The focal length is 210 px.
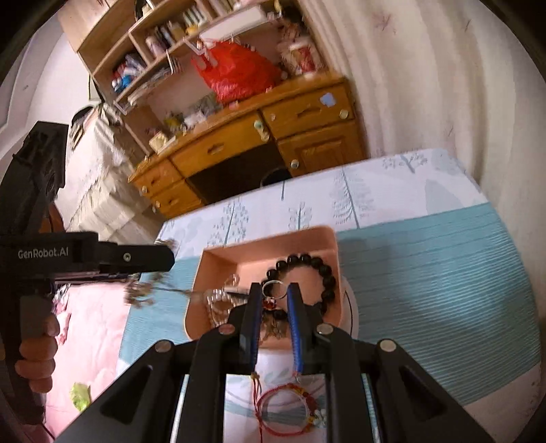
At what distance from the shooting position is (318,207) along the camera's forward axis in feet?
0.995

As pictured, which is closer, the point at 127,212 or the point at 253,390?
the point at 253,390

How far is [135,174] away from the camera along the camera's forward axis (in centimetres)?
94.4

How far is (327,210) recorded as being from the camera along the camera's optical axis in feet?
0.955

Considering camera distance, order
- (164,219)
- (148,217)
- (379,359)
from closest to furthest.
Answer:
(379,359) < (148,217) < (164,219)

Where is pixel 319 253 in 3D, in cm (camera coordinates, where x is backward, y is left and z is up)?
(-24.6, -5.4, -2.2)

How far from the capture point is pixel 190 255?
36.5cm

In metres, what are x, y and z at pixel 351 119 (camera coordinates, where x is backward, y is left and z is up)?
(-0.673, -0.296, 0.442)

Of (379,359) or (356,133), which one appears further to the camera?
(356,133)

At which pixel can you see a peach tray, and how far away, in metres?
(259, 253), 0.267 metres

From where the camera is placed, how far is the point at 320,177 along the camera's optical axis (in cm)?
34.5

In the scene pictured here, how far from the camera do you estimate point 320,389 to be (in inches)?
6.09

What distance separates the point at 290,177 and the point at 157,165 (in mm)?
749

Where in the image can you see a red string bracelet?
[286,412]

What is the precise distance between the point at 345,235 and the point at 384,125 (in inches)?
14.11

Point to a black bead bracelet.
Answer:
(324, 268)

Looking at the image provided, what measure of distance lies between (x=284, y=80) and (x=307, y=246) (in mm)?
997

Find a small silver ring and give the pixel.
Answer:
(271, 288)

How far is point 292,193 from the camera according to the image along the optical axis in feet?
1.139

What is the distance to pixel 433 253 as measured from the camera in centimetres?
18.3

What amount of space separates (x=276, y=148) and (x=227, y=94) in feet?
1.168
